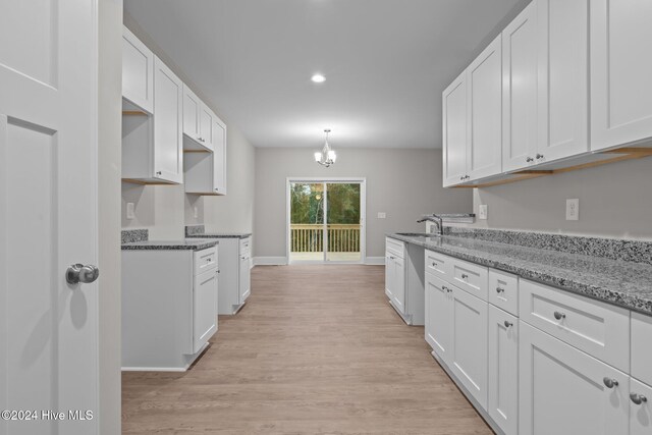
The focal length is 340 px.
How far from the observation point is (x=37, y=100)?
87cm

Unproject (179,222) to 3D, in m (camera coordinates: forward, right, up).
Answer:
(3.56, -1.54, -0.05)

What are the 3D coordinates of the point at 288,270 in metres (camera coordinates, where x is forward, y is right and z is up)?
(6.59, -0.73, -1.03)

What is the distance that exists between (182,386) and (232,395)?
14.2 inches

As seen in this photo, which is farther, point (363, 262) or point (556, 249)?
point (363, 262)

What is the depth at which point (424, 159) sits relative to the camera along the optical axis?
757 centimetres

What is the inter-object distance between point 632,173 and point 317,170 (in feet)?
20.3

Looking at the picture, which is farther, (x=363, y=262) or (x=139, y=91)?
(x=363, y=262)

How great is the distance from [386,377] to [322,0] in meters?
2.65

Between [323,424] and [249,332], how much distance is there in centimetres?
151

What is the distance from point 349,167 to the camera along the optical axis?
24.6ft

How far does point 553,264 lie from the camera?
143 cm

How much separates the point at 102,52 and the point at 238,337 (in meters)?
2.38

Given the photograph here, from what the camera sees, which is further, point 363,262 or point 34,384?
point 363,262

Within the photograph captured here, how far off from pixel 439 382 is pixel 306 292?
8.87ft

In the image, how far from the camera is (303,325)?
328 centimetres

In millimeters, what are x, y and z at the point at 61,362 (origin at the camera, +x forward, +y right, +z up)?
(950, -744, -407)

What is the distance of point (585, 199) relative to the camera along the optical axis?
1852mm

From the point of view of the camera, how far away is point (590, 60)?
1395 millimetres

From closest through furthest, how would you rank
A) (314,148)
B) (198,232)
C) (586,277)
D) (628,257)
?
(586,277)
(628,257)
(198,232)
(314,148)

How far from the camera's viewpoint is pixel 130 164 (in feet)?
7.58

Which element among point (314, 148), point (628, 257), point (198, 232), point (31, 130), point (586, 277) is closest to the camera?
point (31, 130)

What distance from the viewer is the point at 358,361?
247cm
